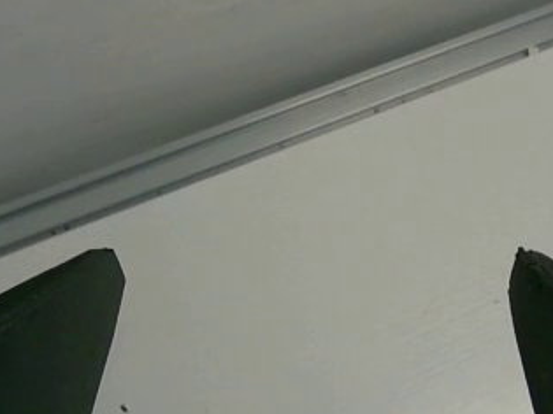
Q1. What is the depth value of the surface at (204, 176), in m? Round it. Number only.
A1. 0.60

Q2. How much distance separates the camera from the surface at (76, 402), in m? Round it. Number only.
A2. 0.13

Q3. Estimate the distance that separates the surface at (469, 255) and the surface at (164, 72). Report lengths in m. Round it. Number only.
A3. 0.29

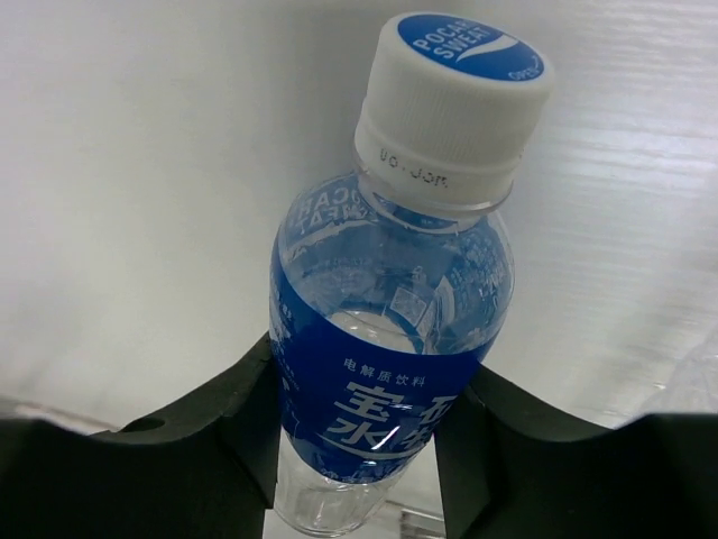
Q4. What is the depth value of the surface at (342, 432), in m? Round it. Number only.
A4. 0.11

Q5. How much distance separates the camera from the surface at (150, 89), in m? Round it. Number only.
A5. 0.15

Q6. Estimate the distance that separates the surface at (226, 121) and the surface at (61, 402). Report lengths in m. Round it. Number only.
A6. 0.41

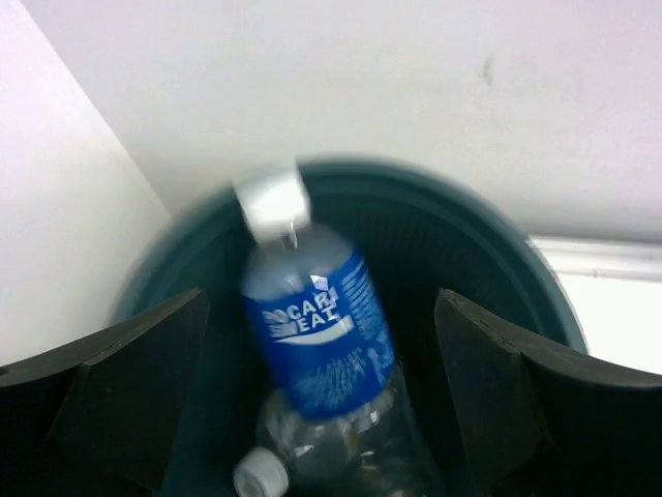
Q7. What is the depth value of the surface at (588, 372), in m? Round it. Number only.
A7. 0.07

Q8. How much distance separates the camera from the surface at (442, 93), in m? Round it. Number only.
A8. 0.36

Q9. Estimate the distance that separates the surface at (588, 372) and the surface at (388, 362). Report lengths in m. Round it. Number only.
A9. 0.19

